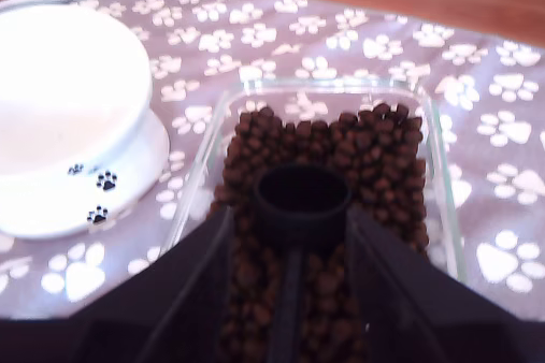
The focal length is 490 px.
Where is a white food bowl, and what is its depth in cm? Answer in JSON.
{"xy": [42, 87], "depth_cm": 32.6}
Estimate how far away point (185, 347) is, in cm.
9.1
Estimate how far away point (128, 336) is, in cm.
6.7
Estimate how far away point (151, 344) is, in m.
0.07
